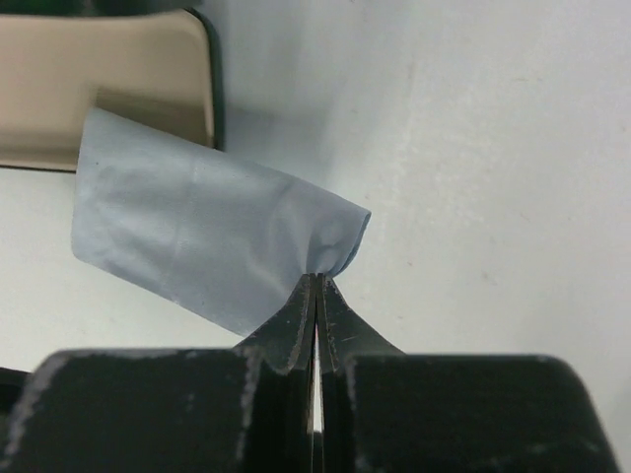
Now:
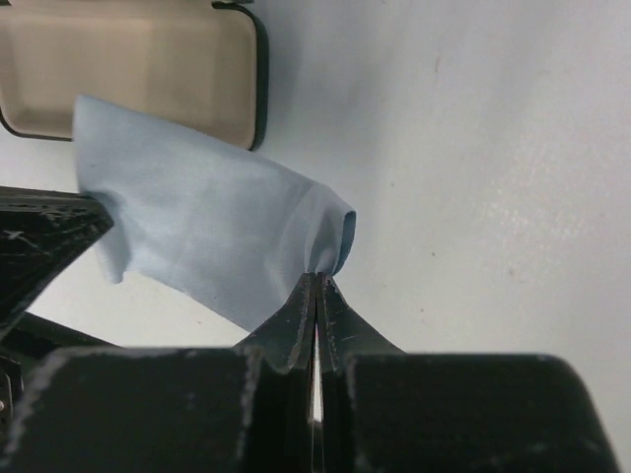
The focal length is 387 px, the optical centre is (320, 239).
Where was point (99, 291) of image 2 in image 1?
[45, 323]
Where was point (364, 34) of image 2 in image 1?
[330, 38]
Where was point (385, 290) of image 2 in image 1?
[362, 301]
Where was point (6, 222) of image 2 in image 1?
moved
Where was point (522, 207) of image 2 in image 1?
[496, 214]
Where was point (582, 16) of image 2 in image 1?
[555, 22]
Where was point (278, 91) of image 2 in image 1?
[236, 101]
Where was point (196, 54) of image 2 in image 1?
[135, 59]
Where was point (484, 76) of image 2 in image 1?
[459, 84]
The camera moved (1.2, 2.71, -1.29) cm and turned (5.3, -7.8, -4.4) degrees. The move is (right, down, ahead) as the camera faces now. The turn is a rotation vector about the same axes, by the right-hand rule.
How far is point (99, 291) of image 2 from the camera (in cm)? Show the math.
Match in image 1: (45, 323)
Lens distortion: small
With the camera's turn undone = (45, 323) rotated by (-5.3, 7.8, 4.4) degrees = (107, 334)
Parallax in y = 334 - 291 = 43 px
Pixels from centre = 334 - 239 = 95 px
Depth = (focal length * move down - pixels from centre * move ahead) / parallax = (387 * 2.71 - 95 * (-1.29)) / 43 = (1048.77 - (-122.55)) / 43 = 1171.32 / 43 = 27.2 cm
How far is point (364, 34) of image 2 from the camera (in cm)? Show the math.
Match in image 1: (330, 38)
Lens distortion: small
With the camera's turn undone = (330, 38) rotated by (-5.3, 7.8, 4.4) degrees = (395, 82)
Parallax in y = 82 - 34 = 48 px
Pixels from centre = 82 - 239 = -157 px
Depth = (focal length * move down - pixels from centre * move ahead) / parallax = (387 * 2.71 - (-157) * (-1.29)) / 48 = (1048.77 - 202.53) / 48 = 846.24 / 48 = 17.6 cm
